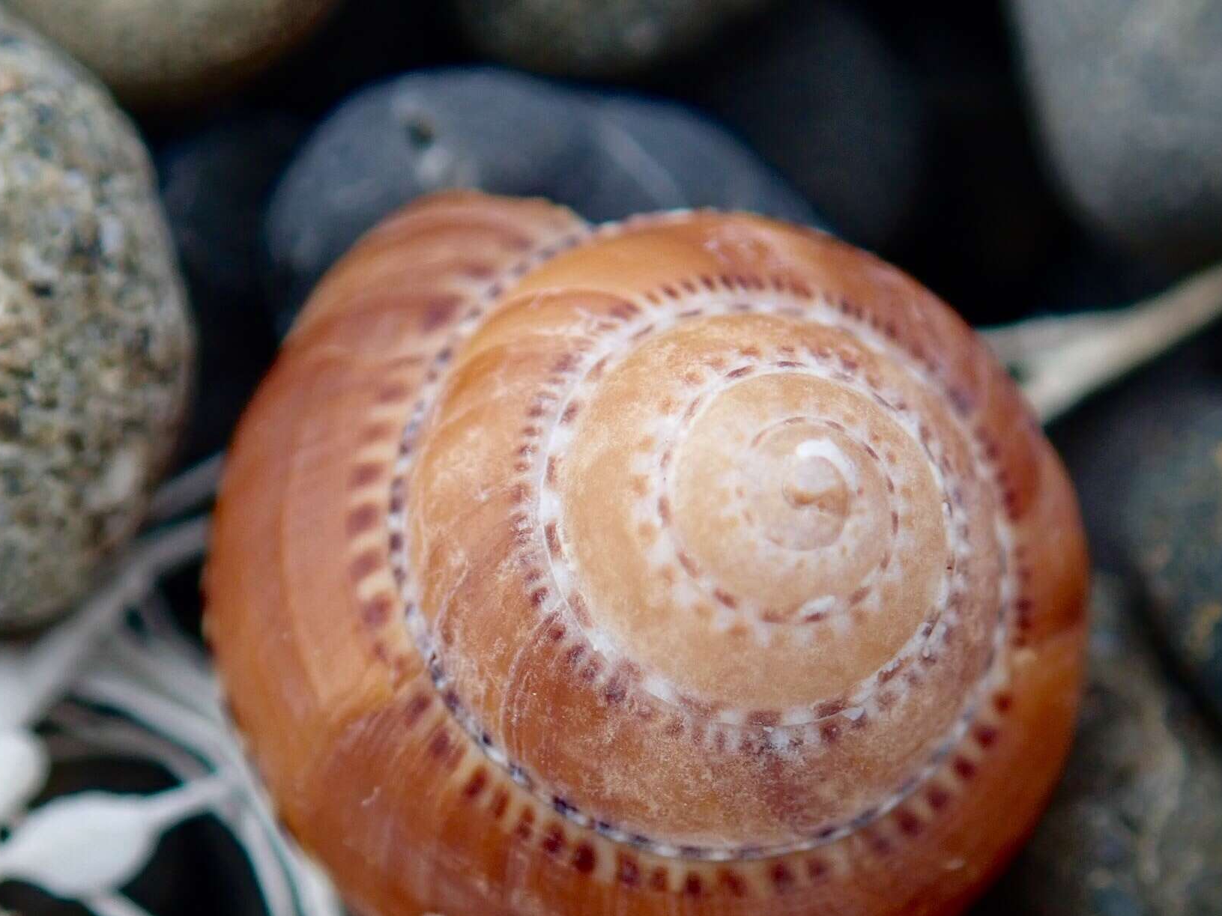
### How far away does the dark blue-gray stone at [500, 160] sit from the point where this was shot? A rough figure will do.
84 millimeters.

